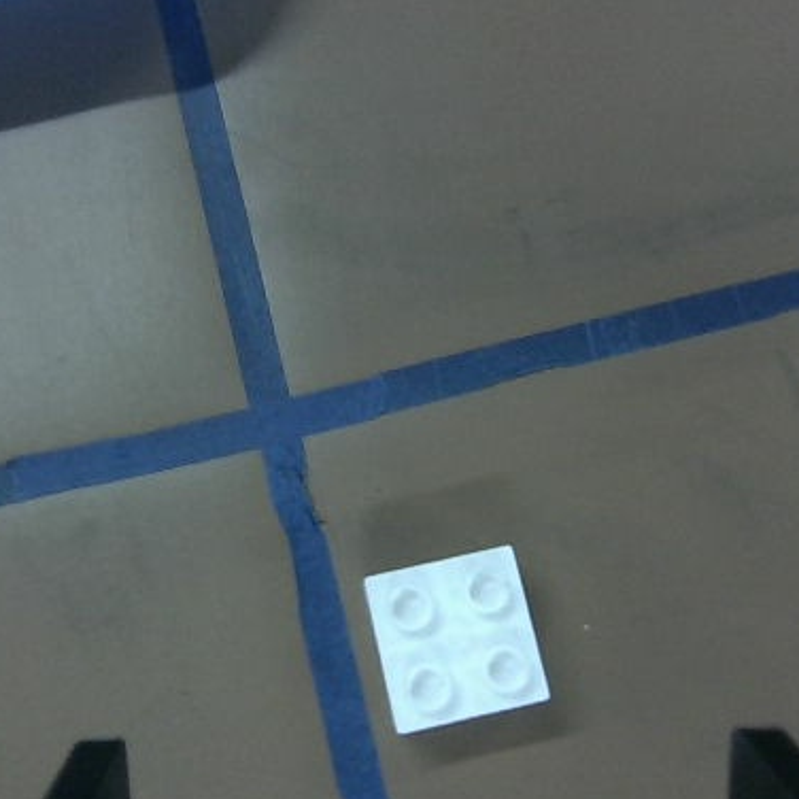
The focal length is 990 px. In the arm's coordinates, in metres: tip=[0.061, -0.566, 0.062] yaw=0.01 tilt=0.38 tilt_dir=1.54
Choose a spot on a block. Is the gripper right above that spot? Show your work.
Block: at (457, 647)
Where the gripper would land: (403, 737)
Error right in the image ≈ 0.011 m
Error up in the image ≈ 0.018 m
Image right, in the arm's axes = (cos(yaw), sin(yaw)) = (cos(0.01), sin(0.01)) = (1.000, 0.010)
Image up, in the arm's axes = (-sin(yaw), cos(yaw)) = (-0.010, 1.000)
Move = error right × image right + error up × image up = 0.011 × (1.000, 0.010) + 0.018 × (-0.010, 1.000) = (0.011, 0.018) m
Target = tip + move = (0.061, -0.566) + (0.011, 0.018) = (0.072, -0.548) m
Distance to move = √(0.011² + 0.018²) = 0.021 m
Lined up (within 0.02 m)? 0.021 ≥ 0.02, so no
